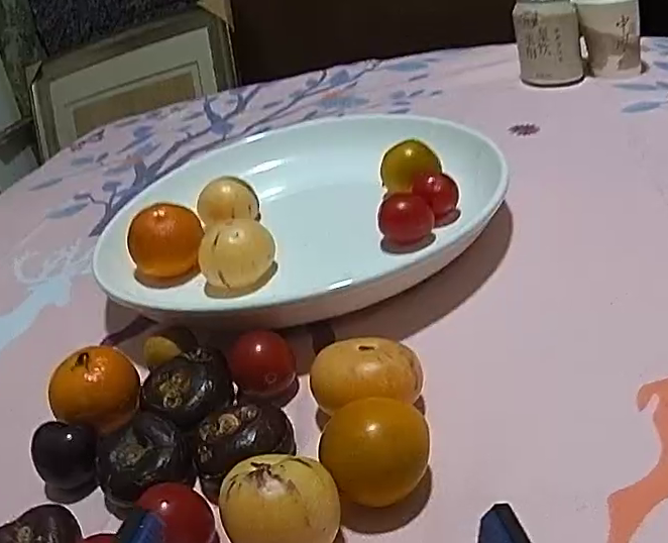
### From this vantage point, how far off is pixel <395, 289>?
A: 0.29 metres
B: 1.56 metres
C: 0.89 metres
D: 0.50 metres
A

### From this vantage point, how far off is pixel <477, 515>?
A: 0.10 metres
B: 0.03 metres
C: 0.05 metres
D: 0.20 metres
D

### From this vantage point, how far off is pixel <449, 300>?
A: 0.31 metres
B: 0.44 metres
A

